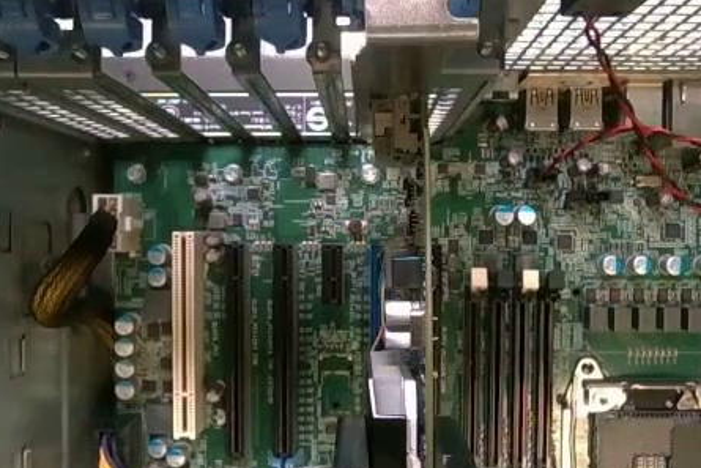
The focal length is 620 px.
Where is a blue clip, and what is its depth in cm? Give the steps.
Position in the image: (82, 21)
Opposite edges: (79, 22), (140, 22)
Size in pixels = 140 - 79 = 61 px
Actual size ≈ 1.4 cm
Distance from the camera = focal length · actual size / size in pixels = 620 · 1.4 / 61 = 14.2 cm
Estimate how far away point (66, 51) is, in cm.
15.5
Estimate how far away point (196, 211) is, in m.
0.266
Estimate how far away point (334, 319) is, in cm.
26.6
